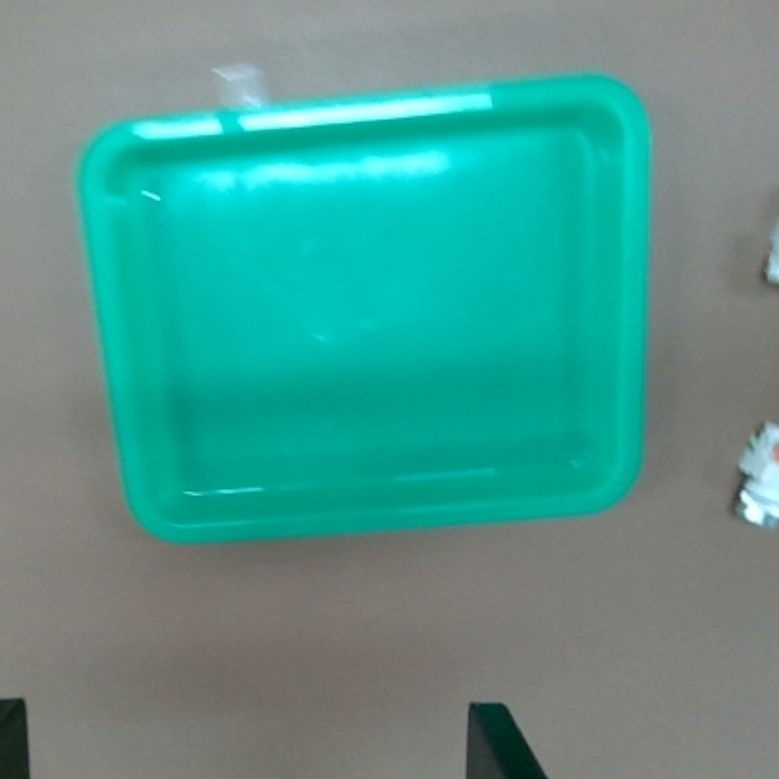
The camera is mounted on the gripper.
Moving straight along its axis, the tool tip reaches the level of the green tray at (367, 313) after 33 cm.
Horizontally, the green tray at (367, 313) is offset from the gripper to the right.
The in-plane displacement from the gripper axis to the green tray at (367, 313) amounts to 6 cm right and 11 cm up.
